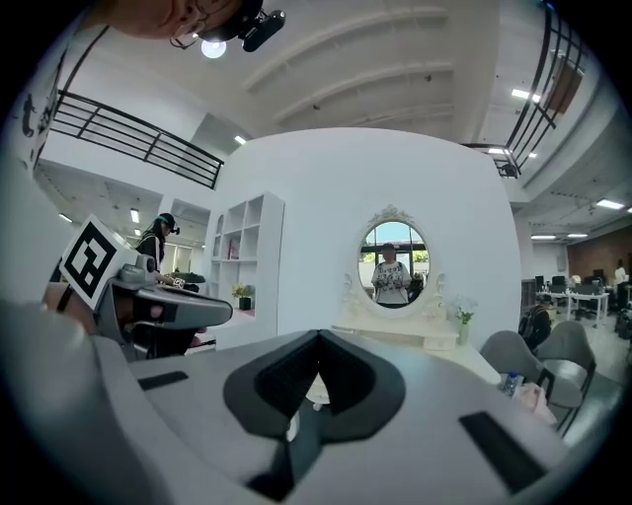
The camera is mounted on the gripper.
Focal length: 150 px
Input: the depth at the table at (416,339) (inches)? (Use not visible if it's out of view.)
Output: 26.5 inches
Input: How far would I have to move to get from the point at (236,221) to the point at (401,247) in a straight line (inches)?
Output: 66.7 inches
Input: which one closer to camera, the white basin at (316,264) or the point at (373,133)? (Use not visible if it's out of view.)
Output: not visible
